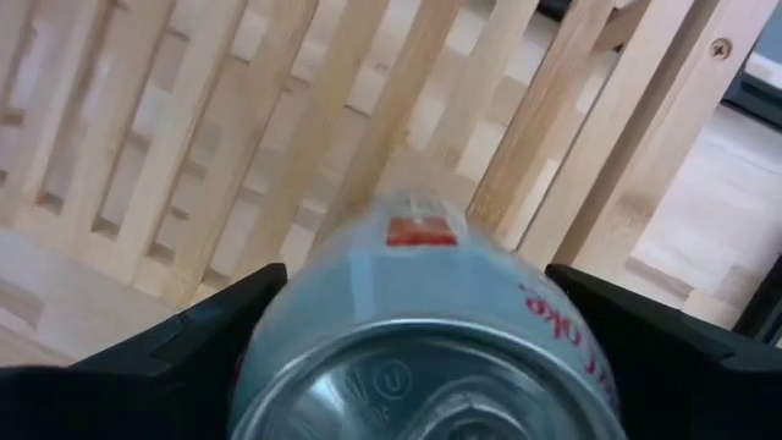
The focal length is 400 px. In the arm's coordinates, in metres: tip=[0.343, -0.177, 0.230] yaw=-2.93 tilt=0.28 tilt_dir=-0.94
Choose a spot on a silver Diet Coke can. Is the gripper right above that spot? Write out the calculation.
Silver Diet Coke can: at (427, 324)
Where the gripper would land: (427, 283)
Offset right in the image ~ 0.001 m
Offset up in the image ~ 0.008 m, after correcting for the viewing angle (in raw pixels, the point is below the landing spot)
Image right, in the arm's axes = (cos(yaw), sin(yaw)) = (cos(-2.93), sin(-2.93)) = (-0.978, -0.210)
Image up, in the arm's axes = (-sin(yaw), cos(yaw)) = (0.210, -0.978)
Move = offset right * image right + offset up * image up = 0.001 * (-0.978, -0.210) + 0.008 * (0.210, -0.978) = (0.001, -0.008) m
Goal = tip + move = (0.343, -0.177) + (0.001, -0.008) = (0.344, -0.185) m
Length of the move = sqrt(0.001**2 + (-0.008)**2) = 0.008 m
Lined up (within 0.02 m)? 0.008 < 0.02, so yes
